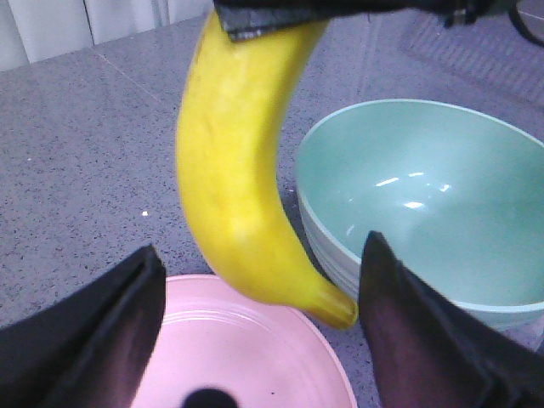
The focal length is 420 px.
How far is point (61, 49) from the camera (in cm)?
57.7
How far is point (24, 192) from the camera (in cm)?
38.6
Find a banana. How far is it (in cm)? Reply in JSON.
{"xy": [240, 84], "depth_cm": 14.4}
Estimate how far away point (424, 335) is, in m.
0.085
